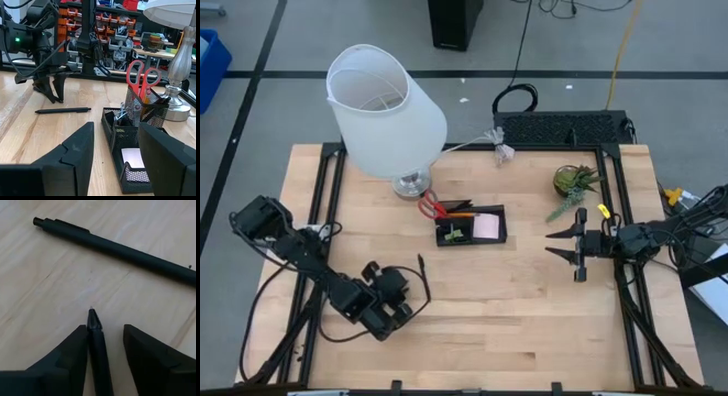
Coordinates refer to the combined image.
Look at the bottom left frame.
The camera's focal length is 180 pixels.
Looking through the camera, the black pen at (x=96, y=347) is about 95 mm away.
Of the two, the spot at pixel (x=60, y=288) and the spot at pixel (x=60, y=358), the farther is the spot at pixel (x=60, y=288).
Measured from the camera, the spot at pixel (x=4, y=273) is 113 mm away.
